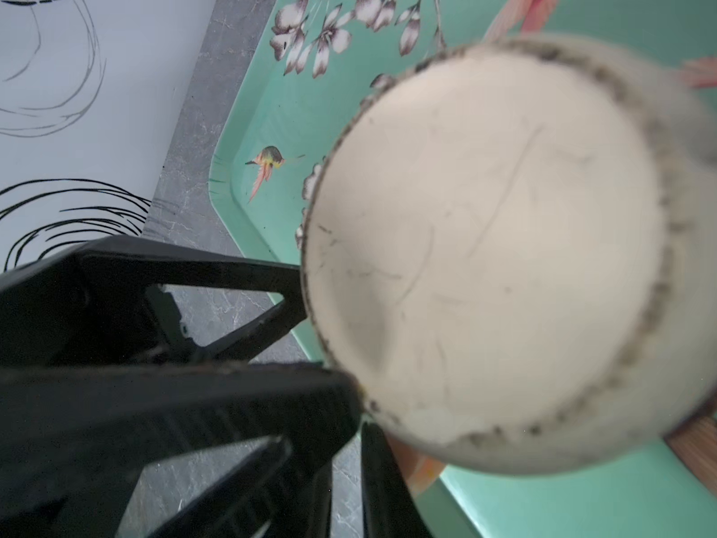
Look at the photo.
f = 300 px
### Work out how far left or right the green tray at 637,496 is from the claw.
Should be 9.7 centimeters to the right.

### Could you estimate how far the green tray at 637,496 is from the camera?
Depth: 10.0 centimeters.

